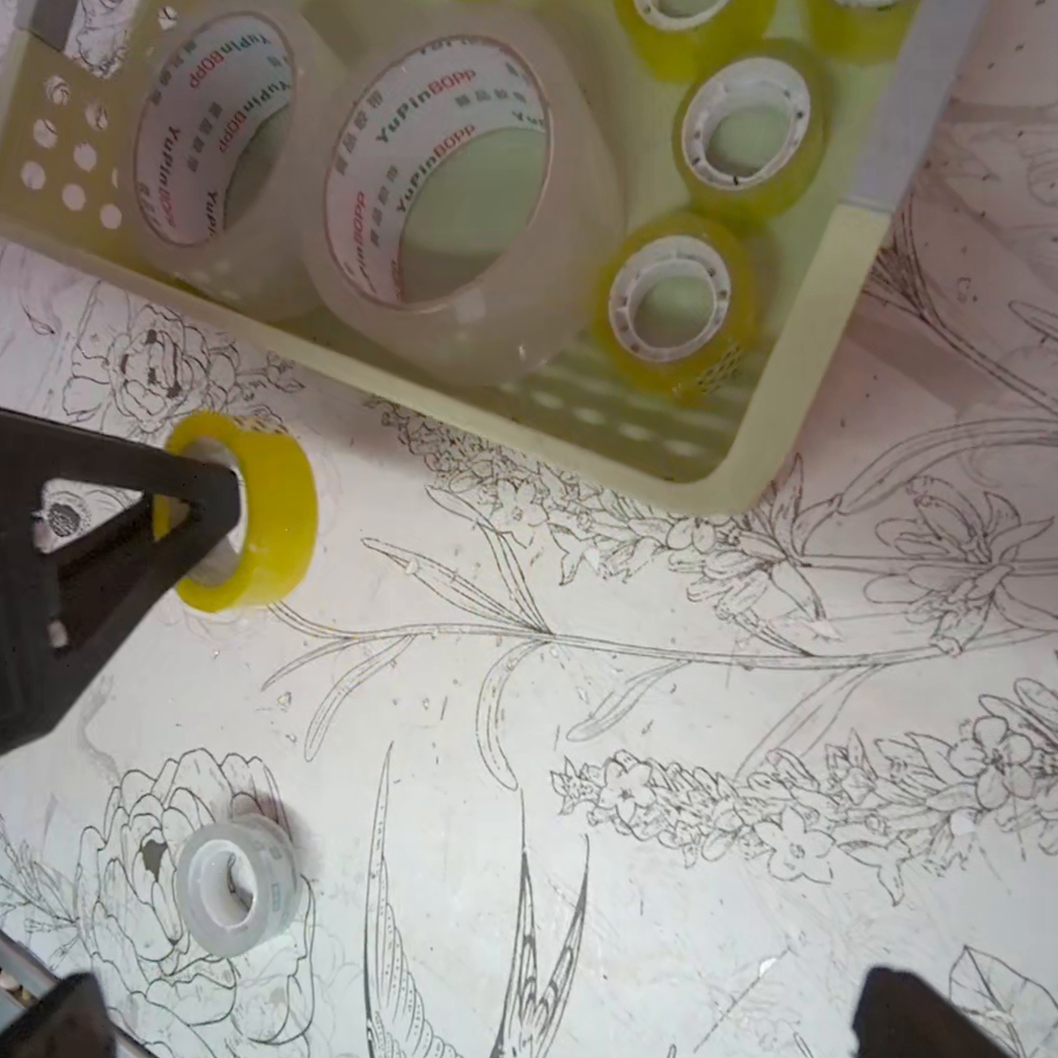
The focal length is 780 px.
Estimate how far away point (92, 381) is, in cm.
37.0
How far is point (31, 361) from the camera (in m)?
0.39
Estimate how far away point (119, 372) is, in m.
0.36
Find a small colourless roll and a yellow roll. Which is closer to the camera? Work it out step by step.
Small colourless roll: pixel (269, 913), depth ≈ 28.8 cm
Yellow roll: pixel (279, 522), depth ≈ 20.5 cm
Comparison: 20.5 < 28.8
Closer to the camera: yellow roll
